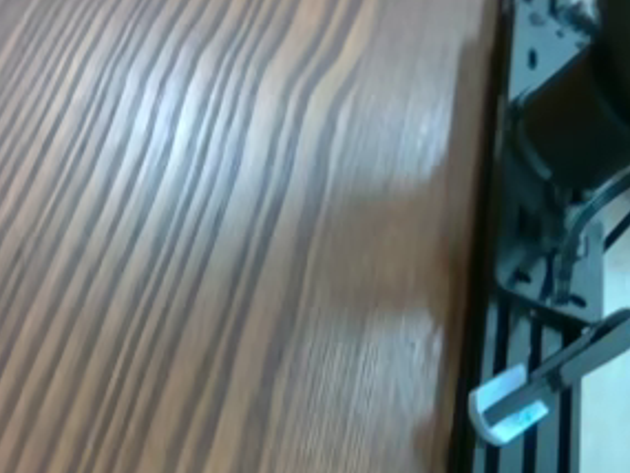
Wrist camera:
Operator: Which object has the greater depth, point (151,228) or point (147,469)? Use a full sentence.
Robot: Between point (147,469) and point (151,228), the one that lies farther from the camera is point (151,228).
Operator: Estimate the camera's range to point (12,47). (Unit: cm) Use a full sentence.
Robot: The distance between the lens and point (12,47) is 30.9 cm.
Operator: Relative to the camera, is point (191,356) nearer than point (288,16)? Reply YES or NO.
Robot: YES
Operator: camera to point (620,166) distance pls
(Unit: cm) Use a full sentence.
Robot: The distance from the camera to point (620,166) is 34.5 cm.
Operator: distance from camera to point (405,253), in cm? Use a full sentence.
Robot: The depth at point (405,253) is 34.9 cm.
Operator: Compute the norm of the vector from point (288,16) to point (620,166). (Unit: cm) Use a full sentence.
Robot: A string stretched from point (288,16) to point (620,166) would measure 18.5 cm.
